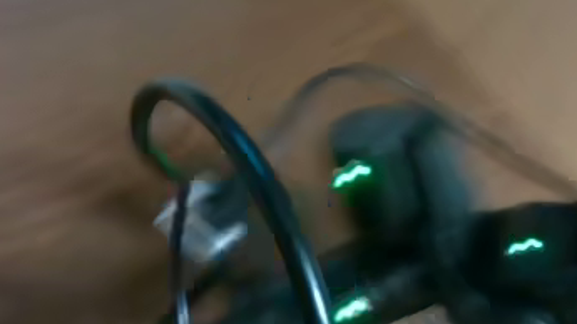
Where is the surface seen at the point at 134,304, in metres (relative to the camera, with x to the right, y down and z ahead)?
(-0.120, 0.113, 0.434)

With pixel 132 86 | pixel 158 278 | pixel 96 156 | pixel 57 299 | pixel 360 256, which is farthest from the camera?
pixel 132 86

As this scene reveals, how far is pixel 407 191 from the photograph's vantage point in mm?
272

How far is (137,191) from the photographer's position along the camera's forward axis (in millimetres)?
493

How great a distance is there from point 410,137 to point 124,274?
280 mm

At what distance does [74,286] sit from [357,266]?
0.777 feet

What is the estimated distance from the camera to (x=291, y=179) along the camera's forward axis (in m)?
0.578

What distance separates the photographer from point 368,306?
299mm

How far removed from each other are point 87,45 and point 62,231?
20.8cm

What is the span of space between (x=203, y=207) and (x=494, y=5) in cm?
65.8

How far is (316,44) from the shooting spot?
732 mm

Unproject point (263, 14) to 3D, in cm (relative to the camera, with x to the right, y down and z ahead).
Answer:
(-3.0, -19.0, 71.5)

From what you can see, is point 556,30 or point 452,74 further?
point 452,74

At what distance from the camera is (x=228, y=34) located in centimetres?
66.4

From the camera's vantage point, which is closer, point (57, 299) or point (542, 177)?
point (57, 299)

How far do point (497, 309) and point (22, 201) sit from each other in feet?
1.207

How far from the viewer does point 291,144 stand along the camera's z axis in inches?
23.90

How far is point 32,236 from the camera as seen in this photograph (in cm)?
43.2

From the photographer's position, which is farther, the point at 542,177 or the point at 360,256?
the point at 542,177

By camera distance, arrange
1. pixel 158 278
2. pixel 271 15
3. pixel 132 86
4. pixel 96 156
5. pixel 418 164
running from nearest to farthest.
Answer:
pixel 418 164
pixel 158 278
pixel 96 156
pixel 132 86
pixel 271 15

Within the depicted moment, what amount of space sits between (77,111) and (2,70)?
0.232ft

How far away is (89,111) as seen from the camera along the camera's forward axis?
51.9 centimetres

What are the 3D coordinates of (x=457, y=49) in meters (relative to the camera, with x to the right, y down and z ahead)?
(0.274, -0.182, 0.865)
